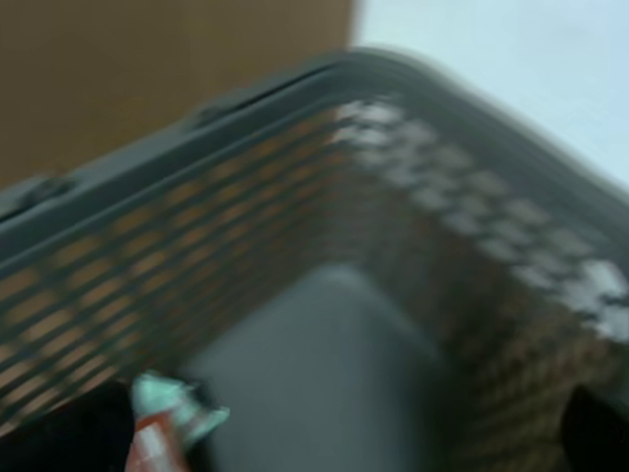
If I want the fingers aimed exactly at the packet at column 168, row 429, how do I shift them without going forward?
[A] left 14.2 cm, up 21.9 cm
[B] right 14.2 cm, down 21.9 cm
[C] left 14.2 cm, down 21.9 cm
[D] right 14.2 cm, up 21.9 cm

C

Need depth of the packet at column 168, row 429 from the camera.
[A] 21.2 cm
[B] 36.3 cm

B

